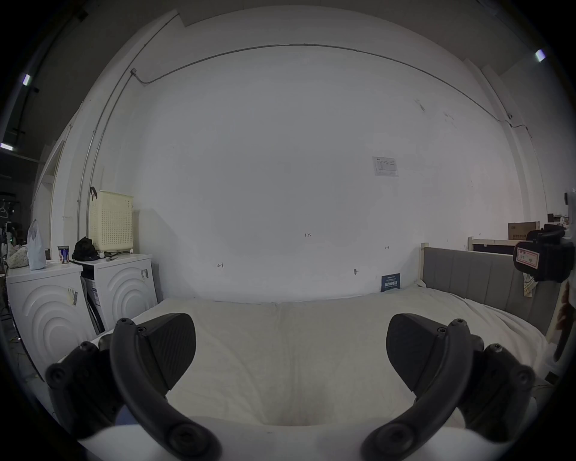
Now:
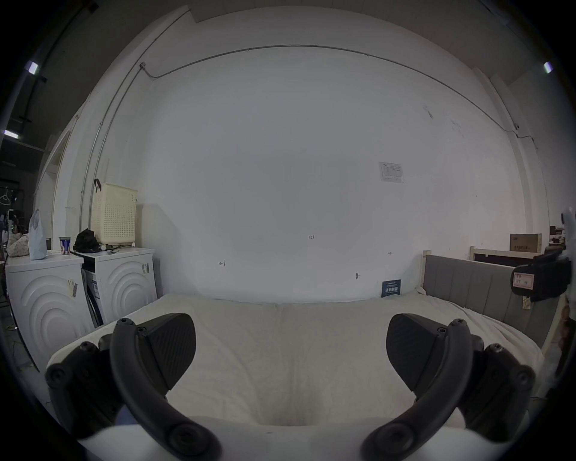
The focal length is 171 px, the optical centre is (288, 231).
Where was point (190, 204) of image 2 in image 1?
[186, 208]
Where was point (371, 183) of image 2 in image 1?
[365, 178]
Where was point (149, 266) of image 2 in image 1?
[148, 272]
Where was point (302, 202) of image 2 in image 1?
[297, 200]
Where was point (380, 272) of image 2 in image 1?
[378, 266]
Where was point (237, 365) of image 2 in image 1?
[238, 365]
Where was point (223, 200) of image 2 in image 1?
[219, 202]
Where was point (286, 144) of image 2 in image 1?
[279, 144]
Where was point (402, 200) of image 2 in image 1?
[397, 194]
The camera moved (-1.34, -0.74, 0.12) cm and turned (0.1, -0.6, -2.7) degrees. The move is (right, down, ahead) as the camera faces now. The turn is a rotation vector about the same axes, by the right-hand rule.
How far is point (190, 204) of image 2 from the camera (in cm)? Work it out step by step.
In image 1: (186, 208)
Lens distortion: too large to triangulate
Estimated depth: about 119.9 cm
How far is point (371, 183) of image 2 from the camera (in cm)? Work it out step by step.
In image 1: (365, 178)
Lens distortion: too large to triangulate
Estimated depth: about 116.5 cm
